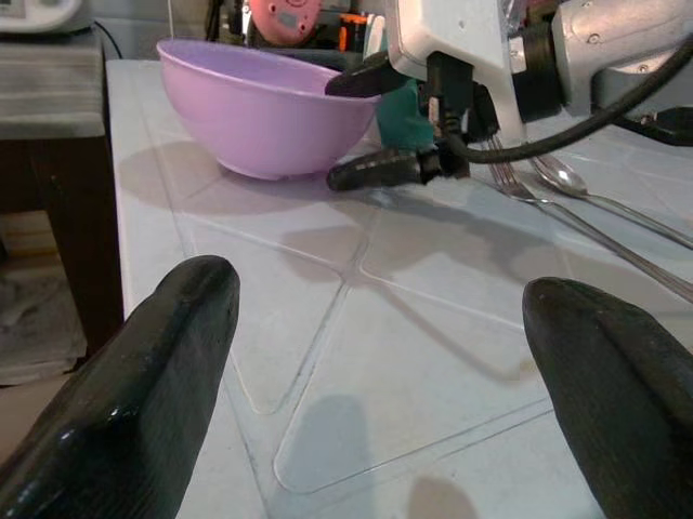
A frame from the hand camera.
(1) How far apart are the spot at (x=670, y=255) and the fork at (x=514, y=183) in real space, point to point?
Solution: Approximately 115 millimetres.
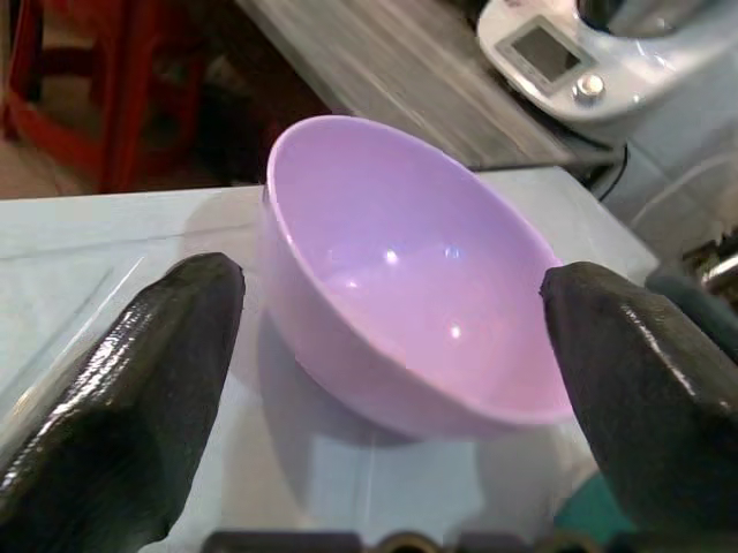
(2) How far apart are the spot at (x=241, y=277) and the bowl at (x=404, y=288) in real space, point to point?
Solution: Approximately 154 millimetres.
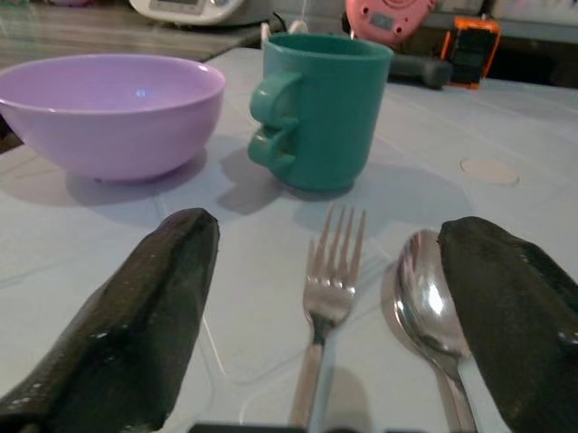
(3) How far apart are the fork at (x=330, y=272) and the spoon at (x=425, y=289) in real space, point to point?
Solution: Approximately 48 millimetres.
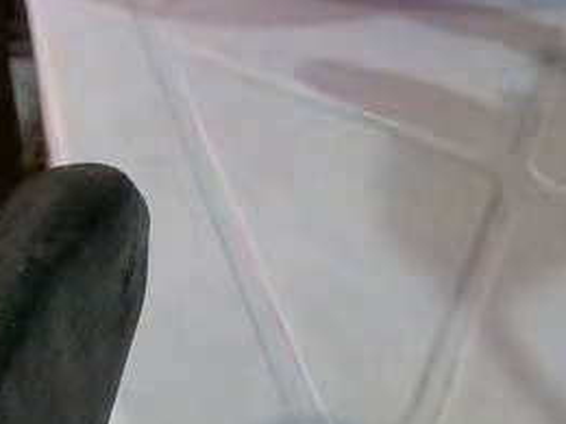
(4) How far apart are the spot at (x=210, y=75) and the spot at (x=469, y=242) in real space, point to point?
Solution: Approximately 91 millimetres.
